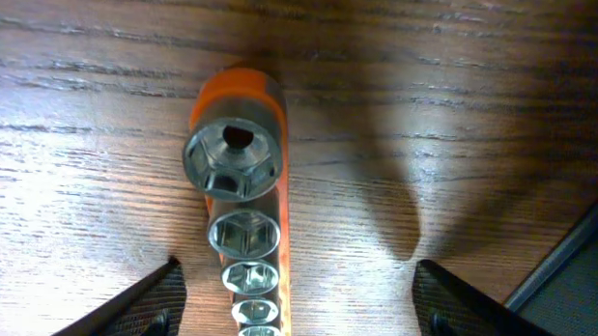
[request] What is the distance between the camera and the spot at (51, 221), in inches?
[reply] That's 3.2 inches.
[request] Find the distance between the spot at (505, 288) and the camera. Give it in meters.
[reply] I'd say 0.114 meters.
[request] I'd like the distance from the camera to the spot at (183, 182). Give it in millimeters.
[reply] The depth is 78 millimeters.
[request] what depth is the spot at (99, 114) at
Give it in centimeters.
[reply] Approximately 6.6 centimeters.
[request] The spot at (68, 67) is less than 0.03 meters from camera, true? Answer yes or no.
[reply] no
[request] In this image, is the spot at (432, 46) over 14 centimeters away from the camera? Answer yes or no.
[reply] no
